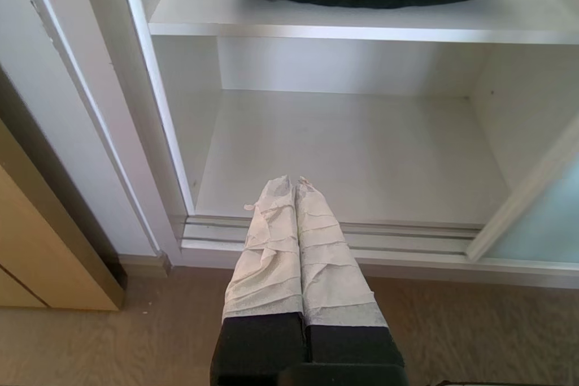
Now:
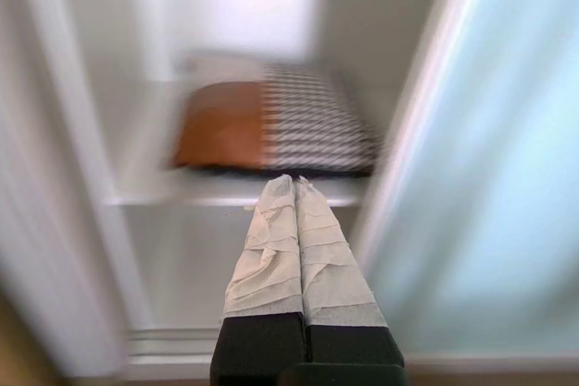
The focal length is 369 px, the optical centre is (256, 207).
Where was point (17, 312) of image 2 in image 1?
[52, 165]
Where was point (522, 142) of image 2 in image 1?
out of view
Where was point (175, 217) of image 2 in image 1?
[231, 104]
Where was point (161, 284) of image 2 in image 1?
[213, 170]
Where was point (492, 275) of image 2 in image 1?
out of view
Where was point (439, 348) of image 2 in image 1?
[541, 258]
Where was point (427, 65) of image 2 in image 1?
out of view
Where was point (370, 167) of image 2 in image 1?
out of view
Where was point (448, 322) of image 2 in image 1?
[566, 221]
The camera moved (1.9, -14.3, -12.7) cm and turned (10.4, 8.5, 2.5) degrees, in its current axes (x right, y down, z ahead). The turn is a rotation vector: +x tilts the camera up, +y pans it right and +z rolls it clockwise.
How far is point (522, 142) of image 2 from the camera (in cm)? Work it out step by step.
Match in image 1: out of view, so can't triangulate
Estimated depth ~ 52.0 cm
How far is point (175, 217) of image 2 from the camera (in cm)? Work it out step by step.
Match in image 1: (231, 104)
Lens distortion: small
Corrected for the turn = (231, 104) rotated by (-10.4, -8.5, -2.5) degrees = (174, 174)
Disparity in y = 174 - 217 = -43 px
Pixels from centre = 174 - 207 = -33 px
Depth = (focal length * move down - pixels from centre * move ahead) / disparity = (369 * (-14.3) - (-33) * (-12.7)) / (-43) = (-5276.7 - 419.1) / (-43) = -5695.8 / (-43) = 132.5 cm
